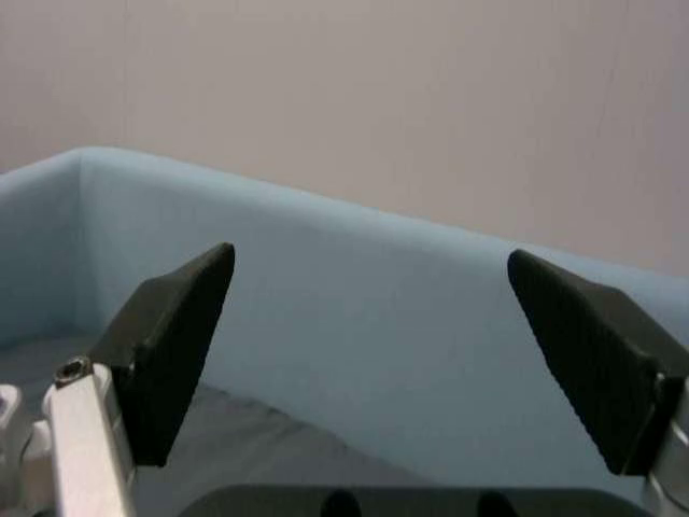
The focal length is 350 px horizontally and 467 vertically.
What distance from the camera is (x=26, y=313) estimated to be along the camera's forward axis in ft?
2.655

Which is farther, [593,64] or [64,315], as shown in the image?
[64,315]

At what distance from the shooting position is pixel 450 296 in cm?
64.8

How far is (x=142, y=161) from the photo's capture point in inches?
32.54

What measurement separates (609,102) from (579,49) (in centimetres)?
9.0

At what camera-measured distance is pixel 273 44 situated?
0.775m

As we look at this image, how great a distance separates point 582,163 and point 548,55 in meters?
0.162

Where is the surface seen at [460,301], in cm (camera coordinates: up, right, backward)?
(-5.6, 21.9, -64.4)

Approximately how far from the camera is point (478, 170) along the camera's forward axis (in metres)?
0.695

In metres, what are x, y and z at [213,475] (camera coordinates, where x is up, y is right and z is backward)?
(-0.271, -0.215, -0.583)

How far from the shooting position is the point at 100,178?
2.786 ft

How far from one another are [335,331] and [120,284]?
57.3cm

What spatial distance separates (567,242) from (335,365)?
49.2cm

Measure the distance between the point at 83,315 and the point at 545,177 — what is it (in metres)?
1.123

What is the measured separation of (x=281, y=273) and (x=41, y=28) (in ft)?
2.892

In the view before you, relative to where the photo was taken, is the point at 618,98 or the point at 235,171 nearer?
the point at 618,98

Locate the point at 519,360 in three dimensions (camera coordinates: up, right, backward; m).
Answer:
(-0.135, 0.320, -0.625)

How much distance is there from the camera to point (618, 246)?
2.110ft

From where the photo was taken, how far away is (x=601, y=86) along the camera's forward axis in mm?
622

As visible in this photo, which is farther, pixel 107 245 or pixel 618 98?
pixel 107 245

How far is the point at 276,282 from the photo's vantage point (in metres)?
0.752
